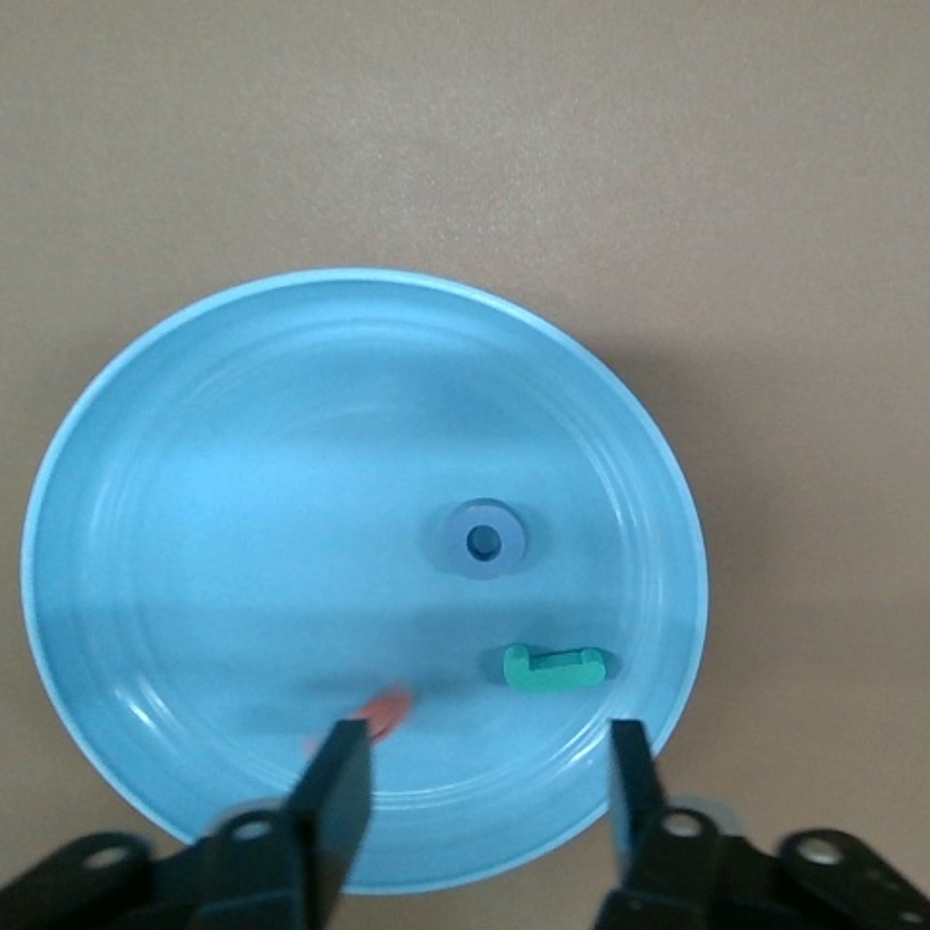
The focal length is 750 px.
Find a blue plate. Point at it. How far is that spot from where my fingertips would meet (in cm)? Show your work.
Where the fingertips would meet: at (487, 757), depth ≈ 16.4 cm
Blue plate: at (200, 502), depth ≈ 22.6 cm
Ahead = object depth - fingertip depth = 22.6 - 16.4 = 6.2 cm
Right of the fingertips ≈ -9.1 cm
Down from the fingertips ≈ -5.3 cm
Straight-line distance = √(ahead² + right² + down²) = √(6.2² + (-9.1)² + (-5.3)²) = 12.2 cm
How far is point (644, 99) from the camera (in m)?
0.21
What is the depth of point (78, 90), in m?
0.20
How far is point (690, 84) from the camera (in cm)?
21.2
